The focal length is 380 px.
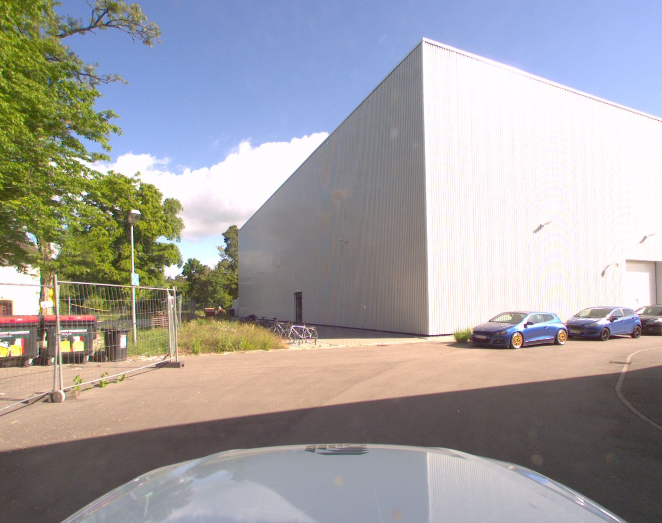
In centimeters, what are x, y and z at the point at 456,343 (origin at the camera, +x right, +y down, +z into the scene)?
(524, 338, 1549)

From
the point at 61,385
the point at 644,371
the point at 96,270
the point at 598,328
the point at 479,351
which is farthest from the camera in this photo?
the point at 96,270

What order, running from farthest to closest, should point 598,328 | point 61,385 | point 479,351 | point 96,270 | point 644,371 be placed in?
point 96,270
point 598,328
point 479,351
point 644,371
point 61,385

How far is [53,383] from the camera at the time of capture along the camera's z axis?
299 inches

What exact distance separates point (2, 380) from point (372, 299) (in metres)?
17.8

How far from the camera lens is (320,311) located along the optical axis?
3034cm

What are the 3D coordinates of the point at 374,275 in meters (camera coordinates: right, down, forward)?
(2.59, 0.88, 22.79)

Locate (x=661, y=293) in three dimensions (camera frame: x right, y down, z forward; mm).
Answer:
(23858, 2353, 27201)

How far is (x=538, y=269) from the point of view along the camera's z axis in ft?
70.3

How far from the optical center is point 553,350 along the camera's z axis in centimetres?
1294

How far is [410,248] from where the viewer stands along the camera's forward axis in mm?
19576

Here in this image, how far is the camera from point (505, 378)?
26.0 feet

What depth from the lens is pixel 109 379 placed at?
785cm

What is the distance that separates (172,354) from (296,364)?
3874 millimetres

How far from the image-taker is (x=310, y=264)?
3268 cm

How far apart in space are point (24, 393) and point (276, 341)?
8.53 meters

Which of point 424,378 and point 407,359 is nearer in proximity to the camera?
point 424,378

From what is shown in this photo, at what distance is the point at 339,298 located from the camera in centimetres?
2710

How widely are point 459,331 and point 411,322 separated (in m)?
3.66

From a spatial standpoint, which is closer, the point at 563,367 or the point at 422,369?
the point at 422,369

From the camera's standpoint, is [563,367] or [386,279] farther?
[386,279]

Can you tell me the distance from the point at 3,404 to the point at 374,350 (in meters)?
9.78

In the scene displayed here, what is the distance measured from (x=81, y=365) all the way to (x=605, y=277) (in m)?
27.9
